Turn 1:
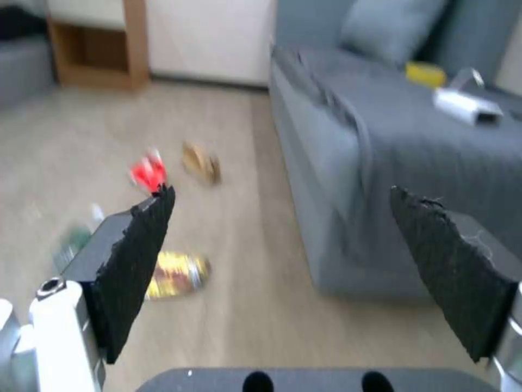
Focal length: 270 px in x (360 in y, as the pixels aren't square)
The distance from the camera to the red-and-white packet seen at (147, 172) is 0.840 m.
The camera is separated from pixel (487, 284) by 0.078 m.
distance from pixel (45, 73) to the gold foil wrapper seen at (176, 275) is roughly 1.385 m
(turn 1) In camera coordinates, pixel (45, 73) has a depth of 1.387 m.
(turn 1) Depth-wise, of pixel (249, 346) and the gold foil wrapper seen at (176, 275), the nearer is pixel (249, 346).
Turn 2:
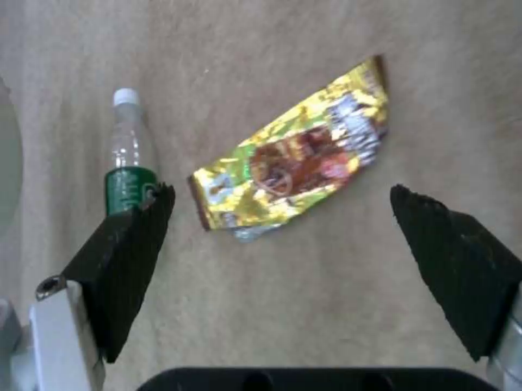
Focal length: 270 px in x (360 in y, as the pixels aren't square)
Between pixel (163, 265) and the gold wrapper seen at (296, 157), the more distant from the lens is pixel (163, 265).
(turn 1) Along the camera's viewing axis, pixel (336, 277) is 0.584 m out.
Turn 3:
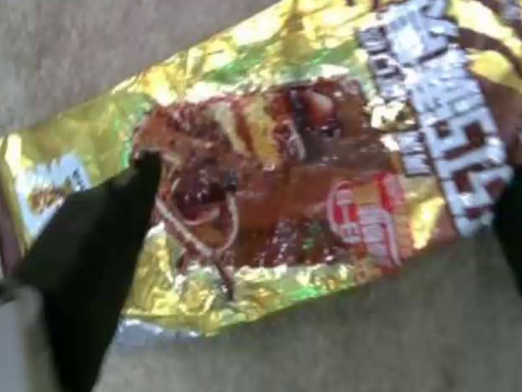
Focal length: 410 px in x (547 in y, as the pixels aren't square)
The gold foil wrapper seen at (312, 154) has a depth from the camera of 0.127 m.
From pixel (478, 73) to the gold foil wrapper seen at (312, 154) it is 0.050 m.
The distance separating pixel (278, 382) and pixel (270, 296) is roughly 0.025 m.
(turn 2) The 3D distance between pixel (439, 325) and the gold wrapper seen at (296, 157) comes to 0.150 m.
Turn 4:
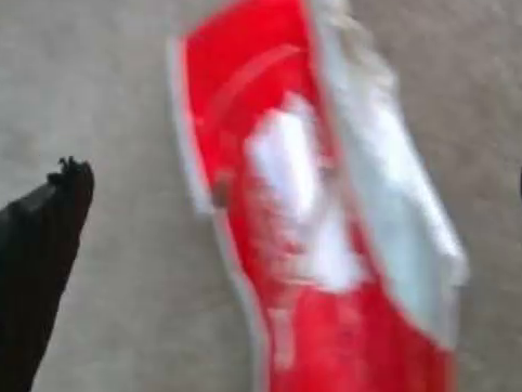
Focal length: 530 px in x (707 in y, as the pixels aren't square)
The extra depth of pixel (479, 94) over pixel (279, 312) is 0.040 m.
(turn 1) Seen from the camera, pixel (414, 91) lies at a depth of 0.723 m.
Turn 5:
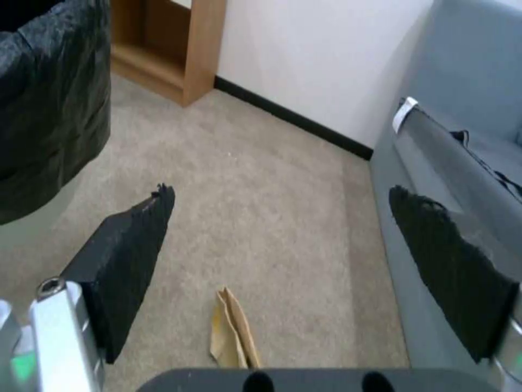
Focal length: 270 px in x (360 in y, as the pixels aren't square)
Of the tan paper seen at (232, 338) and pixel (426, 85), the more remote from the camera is pixel (426, 85).
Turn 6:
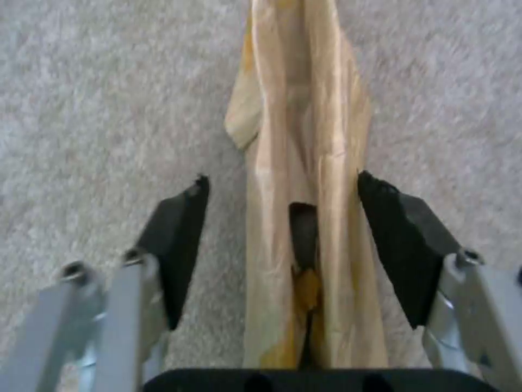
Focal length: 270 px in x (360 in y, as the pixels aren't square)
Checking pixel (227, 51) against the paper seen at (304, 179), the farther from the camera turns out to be pixel (227, 51).
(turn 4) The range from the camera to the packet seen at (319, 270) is 0.165 m.
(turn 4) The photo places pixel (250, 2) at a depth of 0.215 m.
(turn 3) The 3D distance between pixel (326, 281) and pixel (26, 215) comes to 0.119 m.
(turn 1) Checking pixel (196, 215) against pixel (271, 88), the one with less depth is pixel (196, 215).
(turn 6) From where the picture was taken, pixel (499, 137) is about 0.151 m away.
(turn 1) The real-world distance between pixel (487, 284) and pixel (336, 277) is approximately 0.529 m.
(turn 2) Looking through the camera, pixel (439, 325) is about 0.196 m away.
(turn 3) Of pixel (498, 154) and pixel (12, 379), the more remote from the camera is pixel (498, 154).
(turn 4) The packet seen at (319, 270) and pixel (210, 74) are 0.084 m apart.
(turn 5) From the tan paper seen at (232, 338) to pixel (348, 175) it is 0.844 m.
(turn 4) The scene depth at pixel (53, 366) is 0.227 m.
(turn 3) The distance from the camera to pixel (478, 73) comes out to 0.108 m.
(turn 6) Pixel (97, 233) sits 0.153 m from the camera.
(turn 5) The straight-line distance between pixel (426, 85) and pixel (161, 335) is 1.091 m.
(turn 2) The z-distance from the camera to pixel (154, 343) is 0.326 m.
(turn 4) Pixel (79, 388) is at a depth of 0.223 m.
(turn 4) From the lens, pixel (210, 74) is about 0.216 m away.
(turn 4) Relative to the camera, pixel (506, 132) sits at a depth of 0.210 m.
